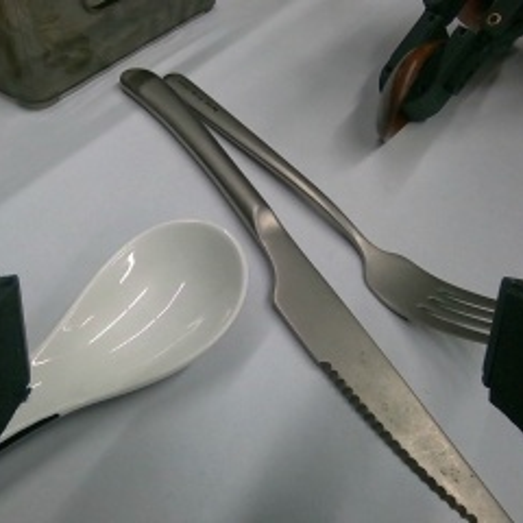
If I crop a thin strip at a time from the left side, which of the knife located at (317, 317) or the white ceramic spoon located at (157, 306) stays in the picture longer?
the knife

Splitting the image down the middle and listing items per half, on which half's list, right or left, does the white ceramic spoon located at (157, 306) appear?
left

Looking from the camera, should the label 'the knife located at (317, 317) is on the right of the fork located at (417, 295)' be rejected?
yes

